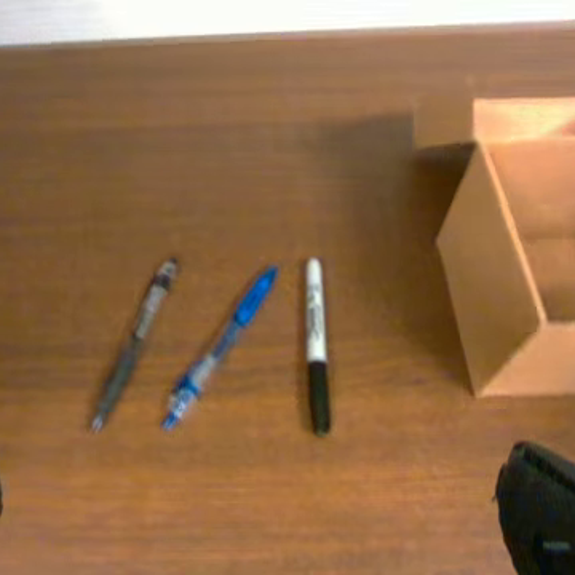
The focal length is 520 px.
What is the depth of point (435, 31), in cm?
57.1
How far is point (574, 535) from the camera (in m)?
0.074
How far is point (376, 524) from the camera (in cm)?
29.9
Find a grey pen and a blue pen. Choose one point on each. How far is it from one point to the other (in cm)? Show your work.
Grey pen: pixel (165, 277), depth ~ 38.8 cm
Blue pen: pixel (186, 393), depth ~ 33.7 cm
Gap in the image plane ~ 8.0 cm
Depth gap = 38.8 - 33.7 = 5.1 cm
Straight-line distance = sqrt(gap in the image plane**2 + depth gap**2) = sqrt(8.0**2 + 5.1**2) = 9.5 cm
